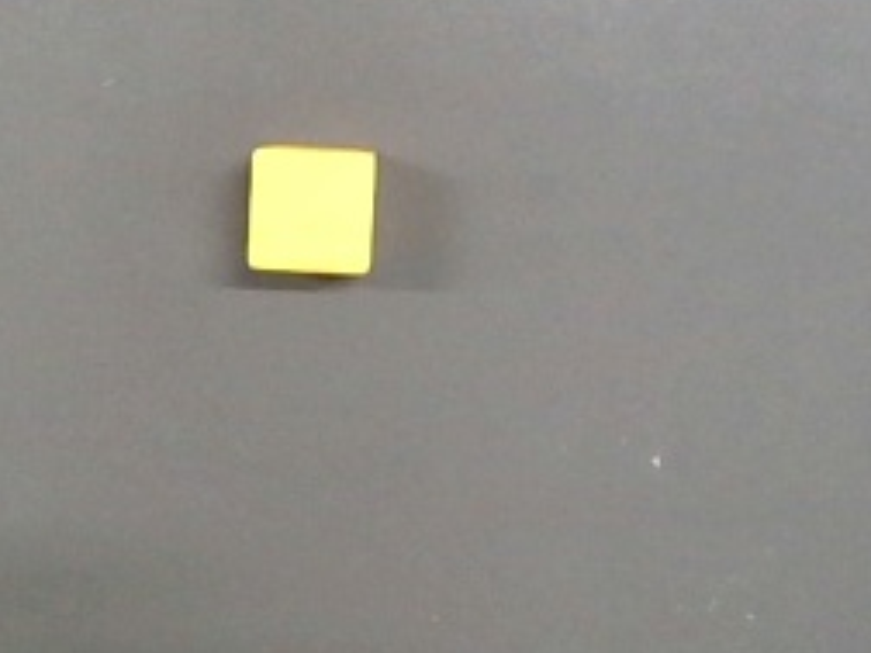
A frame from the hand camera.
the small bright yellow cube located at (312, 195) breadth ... 2.0 in
